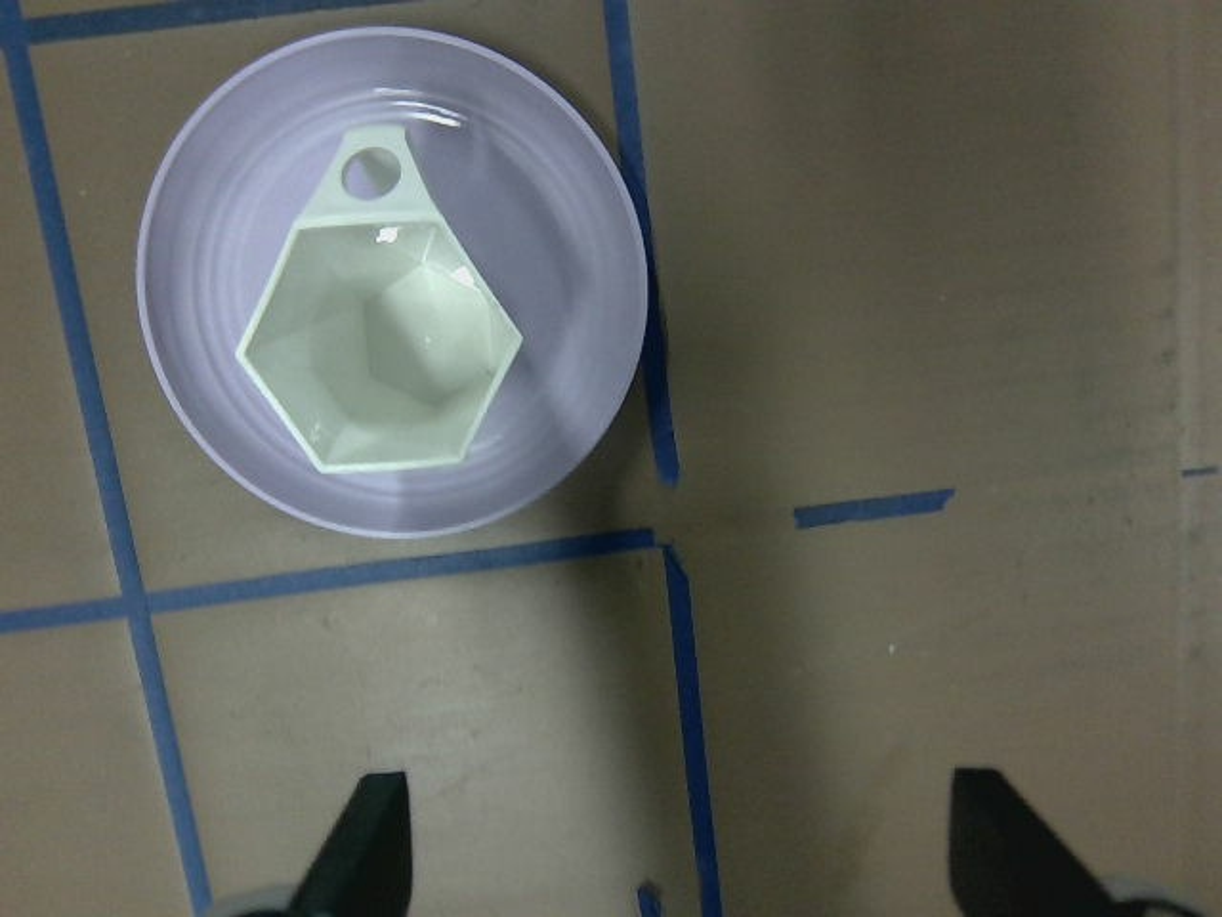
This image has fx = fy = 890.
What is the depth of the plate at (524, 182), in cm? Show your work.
Actual size ≈ 19.8 cm
Edges: (138, 281), (644, 281)
Size in the image = 644 - 138 = 506 px
Distance from the camera = focal length · actual size / size in the image = 890 · 19.8 / 506 = 34.8 cm
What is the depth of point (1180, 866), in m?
0.447
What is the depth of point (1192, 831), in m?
0.444
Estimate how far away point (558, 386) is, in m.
0.379
